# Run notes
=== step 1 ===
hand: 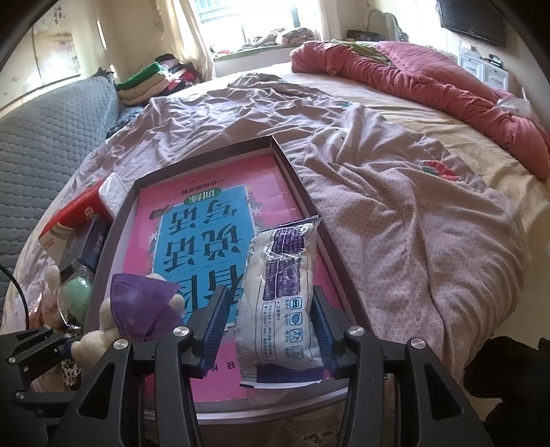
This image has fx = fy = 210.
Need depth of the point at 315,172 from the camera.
0.239 metres
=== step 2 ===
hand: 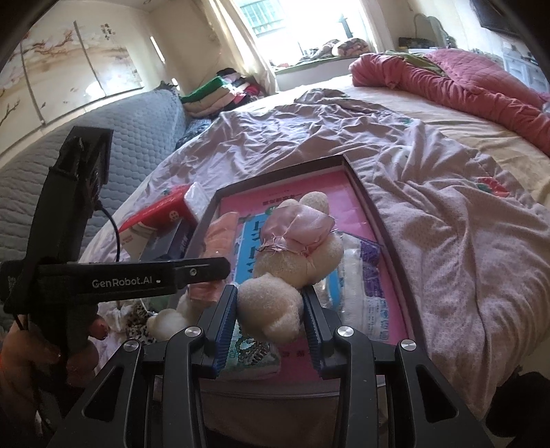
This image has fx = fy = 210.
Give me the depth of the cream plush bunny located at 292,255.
0.120 metres
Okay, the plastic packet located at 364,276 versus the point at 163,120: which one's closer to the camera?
the plastic packet located at 364,276
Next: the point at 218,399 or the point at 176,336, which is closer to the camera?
the point at 176,336
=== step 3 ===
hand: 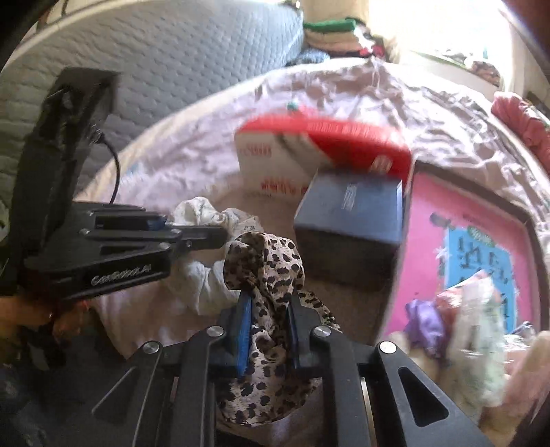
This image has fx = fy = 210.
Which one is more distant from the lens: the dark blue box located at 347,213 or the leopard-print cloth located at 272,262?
the dark blue box
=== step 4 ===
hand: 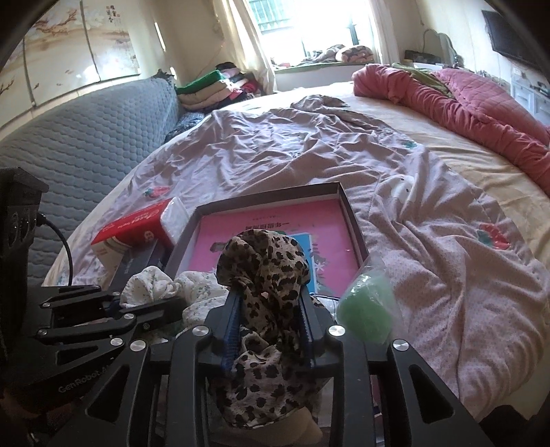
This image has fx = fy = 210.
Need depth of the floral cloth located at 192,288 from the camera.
0.146 metres
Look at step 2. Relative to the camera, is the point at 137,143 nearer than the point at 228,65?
yes
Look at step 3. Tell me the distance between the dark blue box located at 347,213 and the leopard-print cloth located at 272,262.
0.064 metres
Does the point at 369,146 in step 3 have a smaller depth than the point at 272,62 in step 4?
yes
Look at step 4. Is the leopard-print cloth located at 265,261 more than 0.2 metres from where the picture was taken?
no
